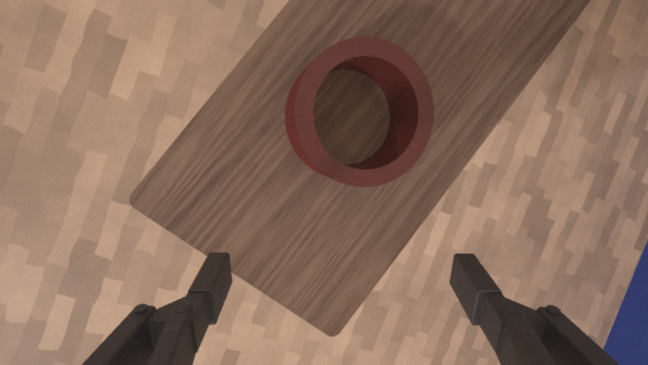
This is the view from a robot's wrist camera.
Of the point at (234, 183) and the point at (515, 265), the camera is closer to the point at (234, 183).
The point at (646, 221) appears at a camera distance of 38.0 cm.
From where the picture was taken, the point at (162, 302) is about 26.7 cm away.
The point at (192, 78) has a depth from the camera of 25.3 cm.
